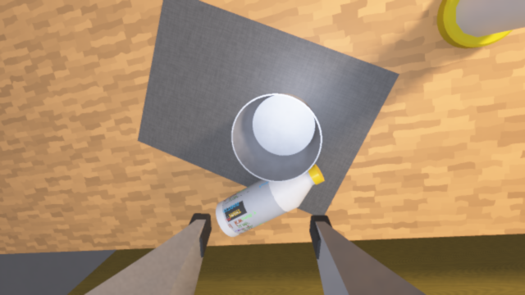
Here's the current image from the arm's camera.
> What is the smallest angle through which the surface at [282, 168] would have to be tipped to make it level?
86°
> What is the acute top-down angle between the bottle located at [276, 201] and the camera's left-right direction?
33°
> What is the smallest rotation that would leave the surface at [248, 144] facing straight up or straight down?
86°
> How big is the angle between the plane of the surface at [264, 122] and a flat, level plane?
0°
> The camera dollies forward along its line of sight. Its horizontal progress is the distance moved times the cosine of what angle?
70°
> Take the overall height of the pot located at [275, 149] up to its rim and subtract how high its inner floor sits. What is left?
9.3 cm
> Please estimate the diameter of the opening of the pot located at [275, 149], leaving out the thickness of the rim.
11.6 cm
